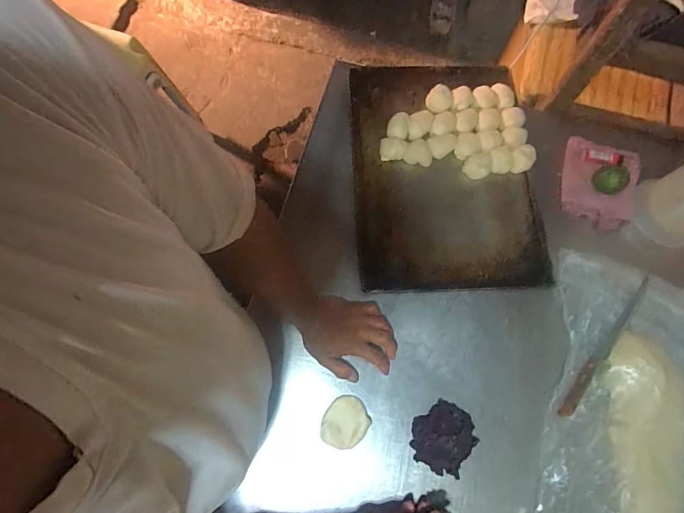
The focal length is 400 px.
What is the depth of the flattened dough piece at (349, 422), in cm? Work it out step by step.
Edges: (345, 394), (345, 449)
Actual size: about 8.3 cm
Apparent size = 449 - 394 = 55 px
Depth = focal length * actual size / apparent size = 400 * 8.3 / 55 = 60.4 cm
